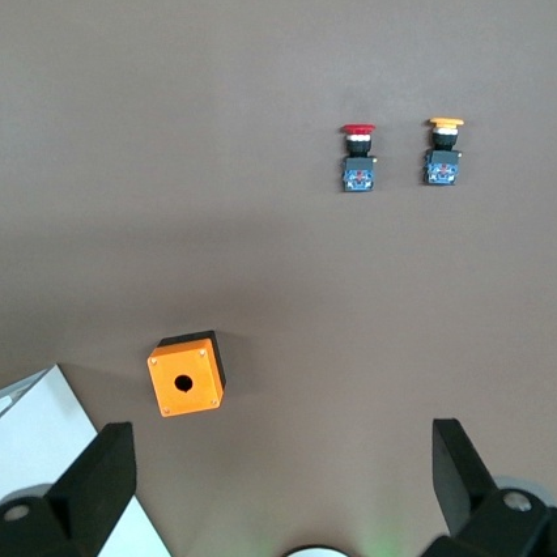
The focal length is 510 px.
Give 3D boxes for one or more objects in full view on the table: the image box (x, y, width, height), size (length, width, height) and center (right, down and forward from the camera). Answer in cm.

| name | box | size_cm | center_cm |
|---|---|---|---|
| yellow push button switch | [148, 331, 78, 86] | [8.6, 8.0, 6.4] | [-10.7, 11.0, 64.8] |

